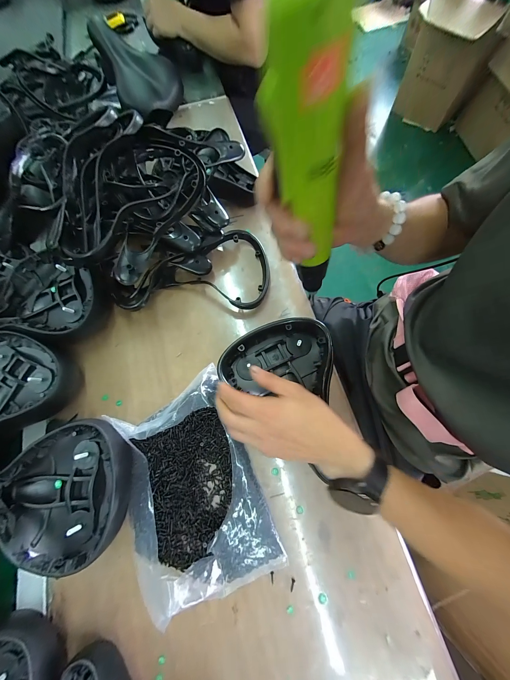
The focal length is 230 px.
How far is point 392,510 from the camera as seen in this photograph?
23.2 centimetres

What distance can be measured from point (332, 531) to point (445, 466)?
0.725ft

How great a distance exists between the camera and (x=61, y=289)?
1.357 ft

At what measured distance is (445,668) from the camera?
29.3cm

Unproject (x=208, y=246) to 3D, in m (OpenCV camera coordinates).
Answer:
(-0.091, -0.181, 0.452)

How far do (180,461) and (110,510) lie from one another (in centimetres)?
10.0

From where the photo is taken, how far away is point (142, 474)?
354mm

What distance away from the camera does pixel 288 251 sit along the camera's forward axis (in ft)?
0.710

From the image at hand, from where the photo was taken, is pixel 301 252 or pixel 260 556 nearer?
pixel 301 252

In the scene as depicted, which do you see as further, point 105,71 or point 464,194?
point 105,71

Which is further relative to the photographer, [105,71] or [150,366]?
[105,71]

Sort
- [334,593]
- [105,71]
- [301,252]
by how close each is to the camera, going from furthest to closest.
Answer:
[105,71], [334,593], [301,252]

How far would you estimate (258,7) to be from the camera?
52.4 centimetres

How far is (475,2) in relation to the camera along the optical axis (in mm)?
1173

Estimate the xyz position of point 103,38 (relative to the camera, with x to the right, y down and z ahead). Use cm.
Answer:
(-36.1, -71.7, 55.4)

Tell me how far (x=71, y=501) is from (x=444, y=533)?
44.2 centimetres

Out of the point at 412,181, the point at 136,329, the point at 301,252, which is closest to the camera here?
the point at 301,252

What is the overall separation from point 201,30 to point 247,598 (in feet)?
3.969

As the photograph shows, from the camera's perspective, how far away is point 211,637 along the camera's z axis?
1.021 ft

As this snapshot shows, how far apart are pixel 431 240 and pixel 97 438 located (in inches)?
21.94

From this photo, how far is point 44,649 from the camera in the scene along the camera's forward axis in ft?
0.896

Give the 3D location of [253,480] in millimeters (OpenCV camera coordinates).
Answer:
(-2, 217, 360)

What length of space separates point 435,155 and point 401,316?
6.234 ft
